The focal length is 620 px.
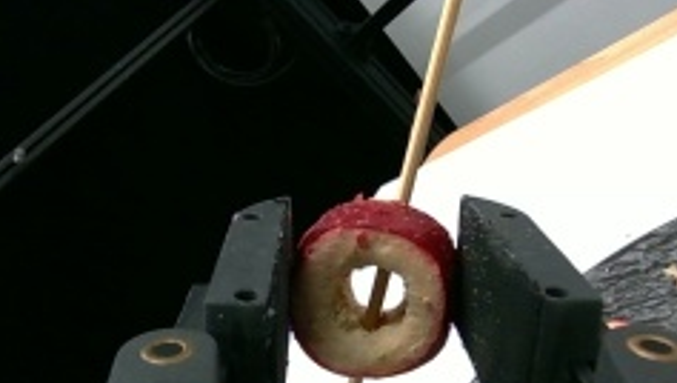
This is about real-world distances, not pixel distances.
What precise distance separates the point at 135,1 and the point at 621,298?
4.610ft

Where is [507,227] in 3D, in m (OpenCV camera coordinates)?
(0.025, 0.005, 0.093)

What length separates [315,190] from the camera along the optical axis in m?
1.525

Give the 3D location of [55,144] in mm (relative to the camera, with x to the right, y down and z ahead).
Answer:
(-553, -92, 1205)

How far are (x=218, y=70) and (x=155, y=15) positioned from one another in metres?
0.183

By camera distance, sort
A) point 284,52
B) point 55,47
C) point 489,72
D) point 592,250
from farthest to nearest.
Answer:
point 489,72 → point 284,52 → point 55,47 → point 592,250

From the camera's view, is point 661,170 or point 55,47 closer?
point 661,170

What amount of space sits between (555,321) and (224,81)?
1455 mm

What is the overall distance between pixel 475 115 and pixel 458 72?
14.1 cm

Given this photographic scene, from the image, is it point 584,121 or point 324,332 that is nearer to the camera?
point 324,332

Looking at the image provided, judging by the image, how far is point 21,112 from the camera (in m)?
1.218

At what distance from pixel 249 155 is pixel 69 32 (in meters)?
0.465

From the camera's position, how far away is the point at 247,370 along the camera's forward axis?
0.243 ft

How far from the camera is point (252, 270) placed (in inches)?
3.26

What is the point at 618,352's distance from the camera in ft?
0.226

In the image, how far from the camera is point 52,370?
1142 mm

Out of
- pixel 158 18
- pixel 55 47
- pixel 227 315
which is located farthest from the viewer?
pixel 158 18

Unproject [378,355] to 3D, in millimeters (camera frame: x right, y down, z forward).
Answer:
(7, 28, 104)

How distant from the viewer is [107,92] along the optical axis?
4.235ft

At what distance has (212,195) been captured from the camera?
139.5 centimetres

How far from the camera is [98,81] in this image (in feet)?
4.238

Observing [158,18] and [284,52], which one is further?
[284,52]

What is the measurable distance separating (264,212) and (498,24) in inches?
65.04
